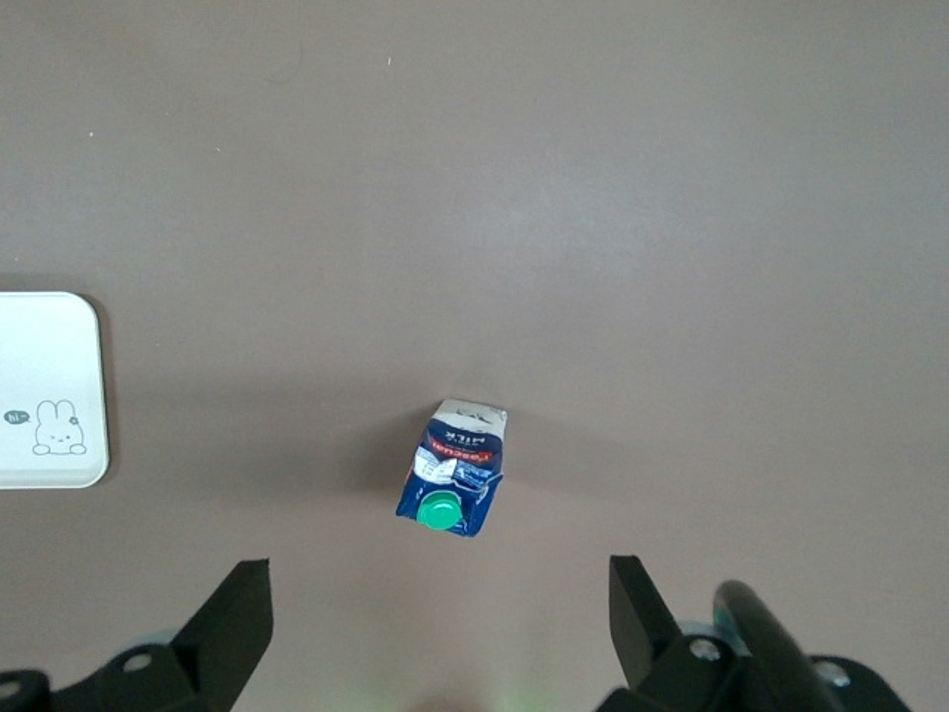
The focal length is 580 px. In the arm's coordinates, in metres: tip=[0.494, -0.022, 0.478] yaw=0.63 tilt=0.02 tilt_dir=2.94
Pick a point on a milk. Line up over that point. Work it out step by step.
Milk: pixel (458, 467)
Where the gripper would land: (469, 367)
Offset right in the picture ≈ -0.006 m
Offset up in the picture ≈ -0.056 m
Picture right, in the arm's axes = (cos(yaw), sin(yaw)) = (cos(0.63), sin(0.63)) = (0.808, 0.589)
Picture up, in the arm's axes = (-sin(yaw), cos(yaw)) = (-0.589, 0.808)
Move = offset right · picture right + offset up · picture up = -0.006 · (0.808, 0.589) + (-0.056) · (-0.589, 0.808) = (0.028, -0.049) m
Target = tip + move = (0.494, -0.022) + (0.028, -0.049) = (0.522, -0.071) m
Distance to move = √(0.028² + (-0.049)²) = 0.056 m
Lined up before moving (within 0.02 m)? 0.056 ≥ 0.02, so no
